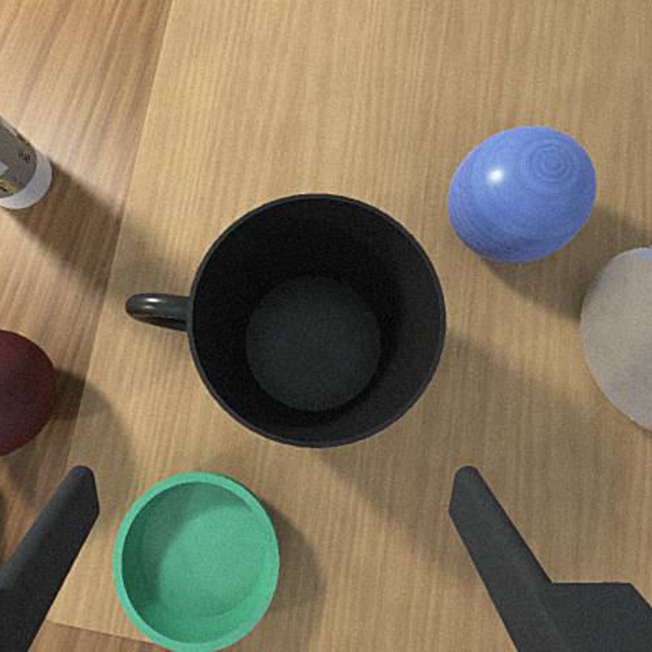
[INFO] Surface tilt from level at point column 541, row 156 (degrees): 9
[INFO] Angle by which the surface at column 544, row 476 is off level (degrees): 0
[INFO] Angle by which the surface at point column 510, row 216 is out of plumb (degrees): 41
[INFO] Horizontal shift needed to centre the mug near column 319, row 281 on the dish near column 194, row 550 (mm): 125
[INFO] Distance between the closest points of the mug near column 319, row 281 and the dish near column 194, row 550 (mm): 40
